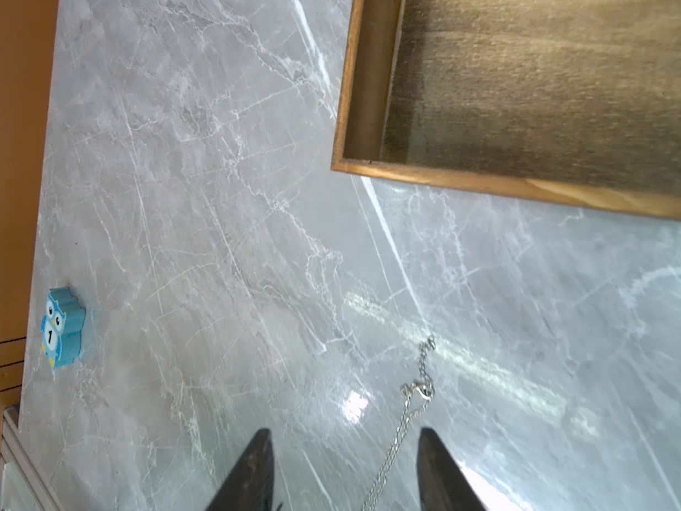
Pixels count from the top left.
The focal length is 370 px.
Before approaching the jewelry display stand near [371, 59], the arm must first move zero inches right and three inches up.
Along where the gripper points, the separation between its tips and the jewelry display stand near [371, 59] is five inches.
